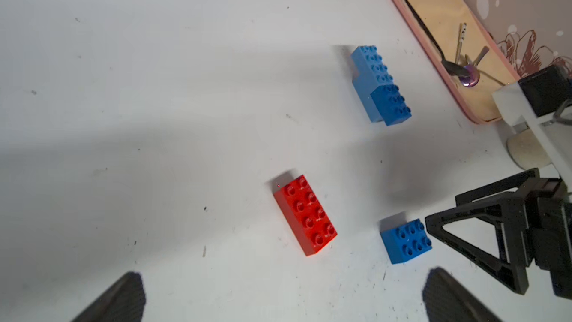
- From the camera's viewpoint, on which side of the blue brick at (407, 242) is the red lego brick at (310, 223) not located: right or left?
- Right.
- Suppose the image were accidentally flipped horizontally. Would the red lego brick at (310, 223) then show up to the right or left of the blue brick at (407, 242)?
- Right.
